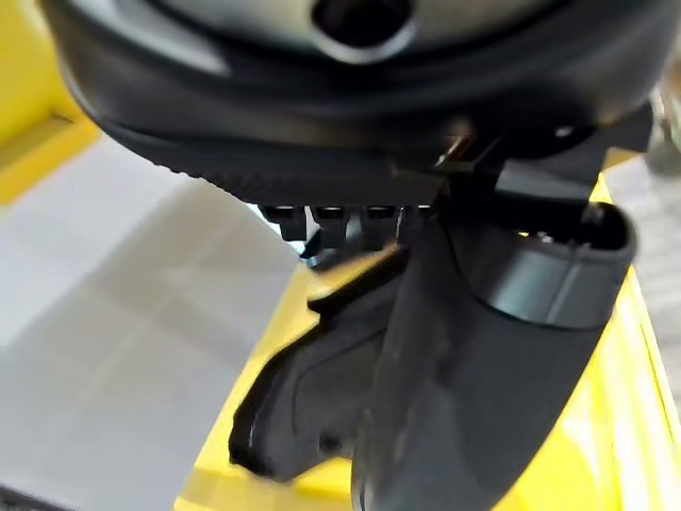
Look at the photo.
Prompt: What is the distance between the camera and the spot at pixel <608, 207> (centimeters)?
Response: 6.5 cm

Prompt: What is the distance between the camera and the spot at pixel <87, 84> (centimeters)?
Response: 5.2 cm

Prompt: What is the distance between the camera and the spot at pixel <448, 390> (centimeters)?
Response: 7.6 cm

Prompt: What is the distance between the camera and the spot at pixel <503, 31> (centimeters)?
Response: 4.7 cm

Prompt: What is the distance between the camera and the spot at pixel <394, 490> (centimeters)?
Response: 9.7 cm

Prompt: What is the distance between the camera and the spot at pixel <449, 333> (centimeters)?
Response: 7.2 cm

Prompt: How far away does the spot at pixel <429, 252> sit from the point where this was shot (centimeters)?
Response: 7.5 cm

